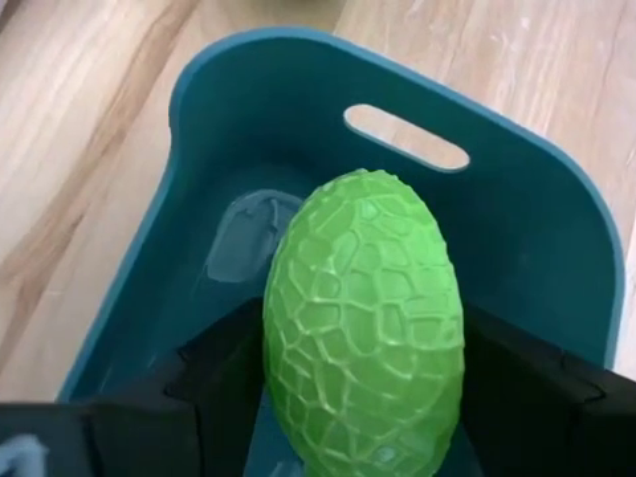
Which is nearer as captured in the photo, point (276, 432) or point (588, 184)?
point (588, 184)

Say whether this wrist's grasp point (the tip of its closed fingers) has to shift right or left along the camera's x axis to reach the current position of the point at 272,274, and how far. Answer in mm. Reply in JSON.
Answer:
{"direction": "left", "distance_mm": 18}

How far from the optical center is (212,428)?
0.063m

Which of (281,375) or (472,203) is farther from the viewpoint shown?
(472,203)

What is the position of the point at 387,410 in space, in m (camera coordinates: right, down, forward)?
(0.012, 0.029, 0.072)

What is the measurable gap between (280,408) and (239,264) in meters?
0.057

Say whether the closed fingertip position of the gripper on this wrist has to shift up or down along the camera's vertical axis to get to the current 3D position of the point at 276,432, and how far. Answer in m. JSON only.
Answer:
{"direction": "down", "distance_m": 0.038}

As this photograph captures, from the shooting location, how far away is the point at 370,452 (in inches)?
2.89

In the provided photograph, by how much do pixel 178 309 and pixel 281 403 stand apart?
0.184 feet

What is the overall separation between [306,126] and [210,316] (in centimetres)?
6.2

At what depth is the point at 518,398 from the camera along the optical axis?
7.0cm

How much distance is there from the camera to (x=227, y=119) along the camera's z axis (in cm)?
10.1

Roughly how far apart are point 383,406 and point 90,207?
104mm

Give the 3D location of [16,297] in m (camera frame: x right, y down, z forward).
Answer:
(-0.085, 0.017, 0.118)

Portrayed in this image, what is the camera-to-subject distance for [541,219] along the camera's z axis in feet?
0.351

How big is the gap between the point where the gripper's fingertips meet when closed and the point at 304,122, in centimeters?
5.0

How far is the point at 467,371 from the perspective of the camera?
0.287ft

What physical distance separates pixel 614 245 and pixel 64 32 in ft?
0.544

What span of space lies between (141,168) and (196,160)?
1.52 inches

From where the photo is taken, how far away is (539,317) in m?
0.109

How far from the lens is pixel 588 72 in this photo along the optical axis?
18.2 centimetres

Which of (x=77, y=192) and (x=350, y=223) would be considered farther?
(x=77, y=192)

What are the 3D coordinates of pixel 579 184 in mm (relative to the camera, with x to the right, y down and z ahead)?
(58, -12, 96)

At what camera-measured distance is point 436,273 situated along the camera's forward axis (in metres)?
0.077

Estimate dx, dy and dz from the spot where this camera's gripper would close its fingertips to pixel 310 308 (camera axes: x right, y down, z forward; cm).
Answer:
(-1.0, -0.7, -3.2)
